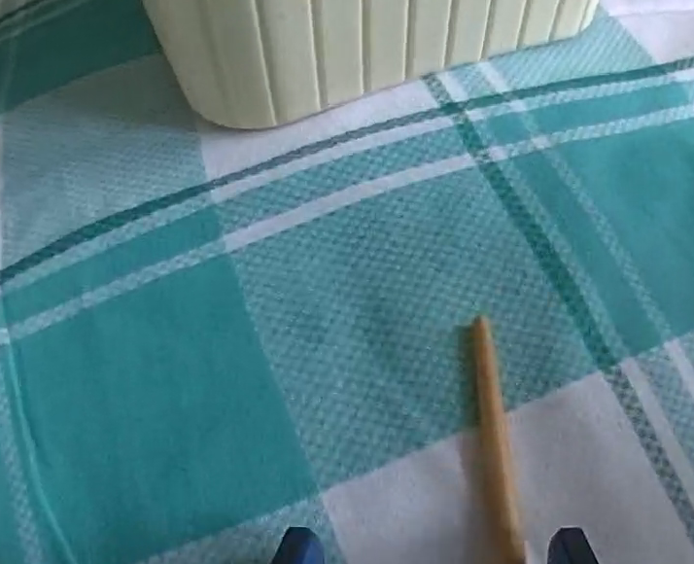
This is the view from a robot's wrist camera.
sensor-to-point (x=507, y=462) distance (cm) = 12.9
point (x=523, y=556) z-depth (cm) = 11.8
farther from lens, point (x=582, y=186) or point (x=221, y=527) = point (x=582, y=186)
